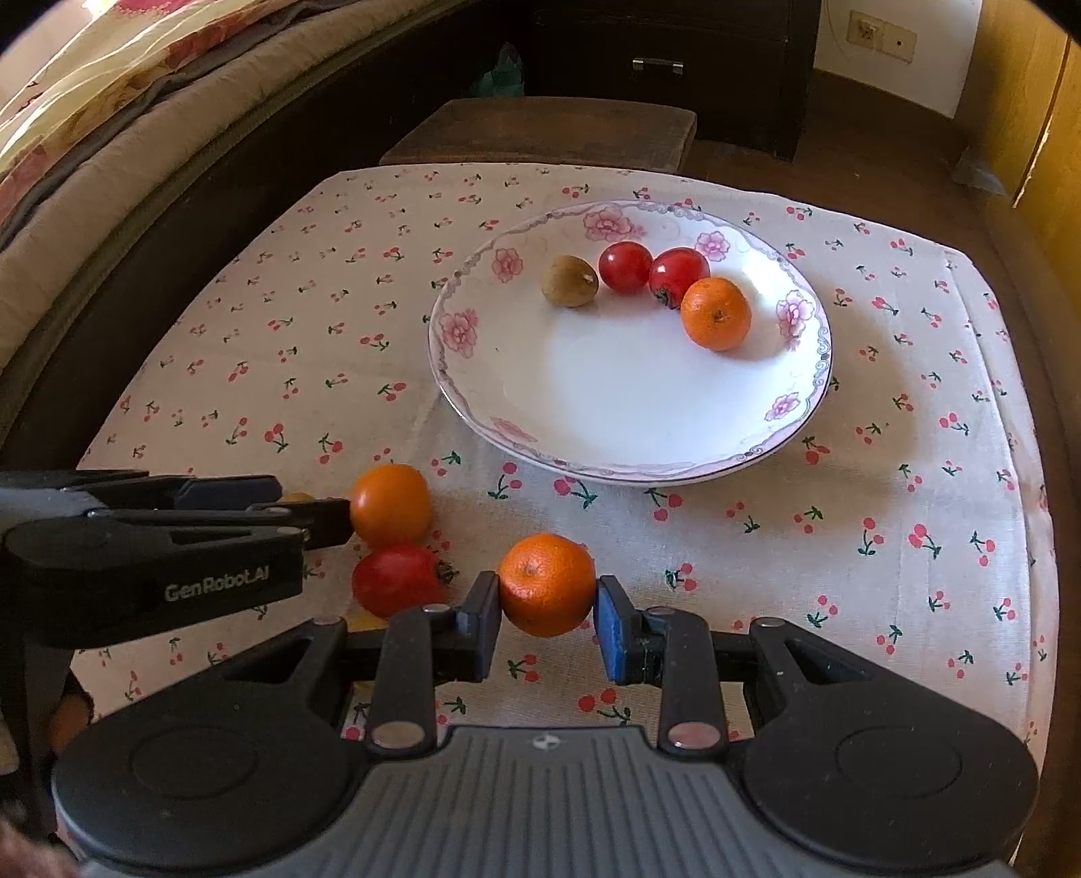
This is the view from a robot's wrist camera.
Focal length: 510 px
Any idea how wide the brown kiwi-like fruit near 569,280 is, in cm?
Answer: Roughly 2.7 cm.
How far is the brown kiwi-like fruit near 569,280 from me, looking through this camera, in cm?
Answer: Roughly 24.1 cm.
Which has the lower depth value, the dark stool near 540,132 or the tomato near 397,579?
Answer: The tomato.
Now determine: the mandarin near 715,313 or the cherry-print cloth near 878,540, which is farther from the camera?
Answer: The mandarin.
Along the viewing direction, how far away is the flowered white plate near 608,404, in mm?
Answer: Roughly 224 mm.
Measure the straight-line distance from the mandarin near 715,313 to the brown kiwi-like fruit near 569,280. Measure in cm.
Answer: Roughly 7.5 cm.
